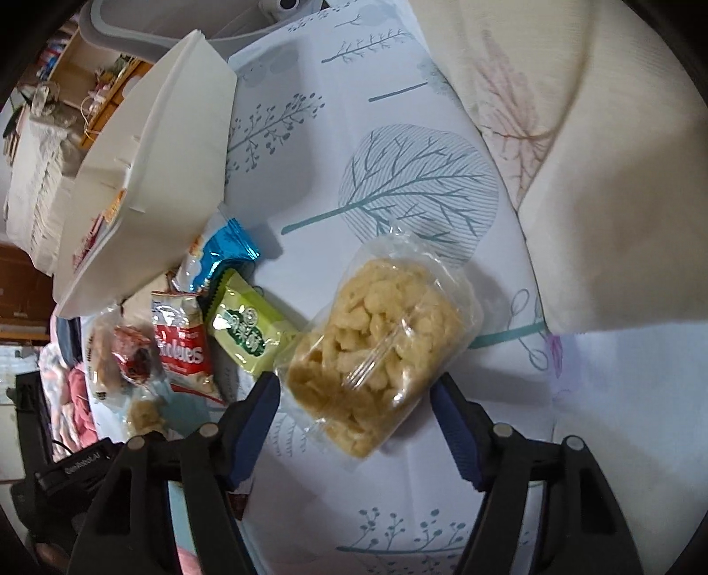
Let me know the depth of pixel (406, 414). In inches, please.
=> 4.3 in
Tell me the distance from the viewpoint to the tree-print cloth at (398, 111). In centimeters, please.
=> 14.1 cm
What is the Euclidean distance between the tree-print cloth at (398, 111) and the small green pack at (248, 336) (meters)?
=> 0.167 m
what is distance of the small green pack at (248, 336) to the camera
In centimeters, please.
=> 14.4 cm
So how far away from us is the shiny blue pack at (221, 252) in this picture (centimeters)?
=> 14.9 cm
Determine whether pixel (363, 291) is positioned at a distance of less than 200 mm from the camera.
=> yes
